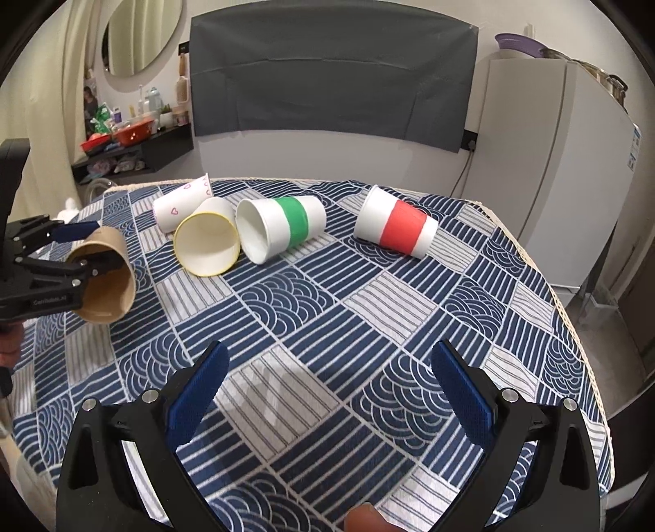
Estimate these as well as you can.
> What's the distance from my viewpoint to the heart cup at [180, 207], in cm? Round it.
It's roughly 29 cm from the lens.
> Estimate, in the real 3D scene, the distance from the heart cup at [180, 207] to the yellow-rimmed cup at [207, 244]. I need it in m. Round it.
Around 0.09 m.
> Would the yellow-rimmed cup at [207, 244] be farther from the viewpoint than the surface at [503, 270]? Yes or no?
No.
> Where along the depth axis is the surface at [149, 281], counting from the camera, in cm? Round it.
The camera is 24 cm from the surface at [149, 281].
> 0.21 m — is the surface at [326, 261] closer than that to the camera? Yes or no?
No.
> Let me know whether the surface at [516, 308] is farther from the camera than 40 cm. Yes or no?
No.
